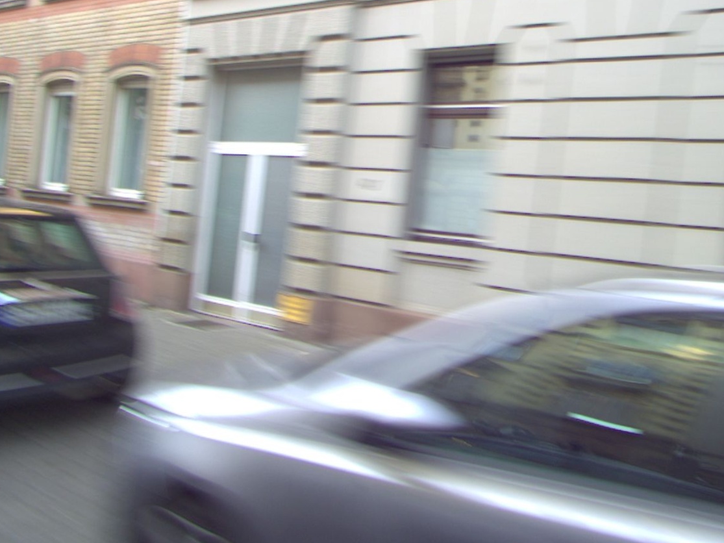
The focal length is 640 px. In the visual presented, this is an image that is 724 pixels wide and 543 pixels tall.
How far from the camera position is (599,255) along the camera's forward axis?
5.83 metres

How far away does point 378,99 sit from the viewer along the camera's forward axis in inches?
293

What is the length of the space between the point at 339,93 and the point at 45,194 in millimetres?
6422

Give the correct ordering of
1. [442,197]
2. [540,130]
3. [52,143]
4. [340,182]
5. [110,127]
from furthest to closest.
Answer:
1. [52,143]
2. [110,127]
3. [340,182]
4. [442,197]
5. [540,130]

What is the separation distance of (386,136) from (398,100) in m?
0.41

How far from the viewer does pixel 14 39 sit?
1257 cm

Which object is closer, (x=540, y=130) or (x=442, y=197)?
(x=540, y=130)

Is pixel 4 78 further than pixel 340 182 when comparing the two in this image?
Yes

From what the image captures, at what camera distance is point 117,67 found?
1056cm

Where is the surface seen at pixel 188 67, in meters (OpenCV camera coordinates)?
(-2.39, -2.76, 9.26)

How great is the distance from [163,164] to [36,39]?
437 cm

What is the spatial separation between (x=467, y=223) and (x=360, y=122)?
177cm

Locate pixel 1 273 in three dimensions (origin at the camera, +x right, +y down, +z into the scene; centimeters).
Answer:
(-213, 1, 409)

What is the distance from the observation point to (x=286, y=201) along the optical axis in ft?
27.7

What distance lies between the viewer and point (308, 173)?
784cm

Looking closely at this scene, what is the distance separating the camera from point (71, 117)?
1235 cm

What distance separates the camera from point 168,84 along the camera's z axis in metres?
9.85

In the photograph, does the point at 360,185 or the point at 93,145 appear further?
the point at 93,145

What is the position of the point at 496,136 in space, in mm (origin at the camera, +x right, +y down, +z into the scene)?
(1474, -1411, 6829)

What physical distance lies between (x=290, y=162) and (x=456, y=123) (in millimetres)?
2219

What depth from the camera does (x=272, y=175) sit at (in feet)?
28.2

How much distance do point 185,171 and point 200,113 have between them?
0.80 m

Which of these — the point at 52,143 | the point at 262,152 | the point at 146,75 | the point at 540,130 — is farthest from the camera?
the point at 52,143
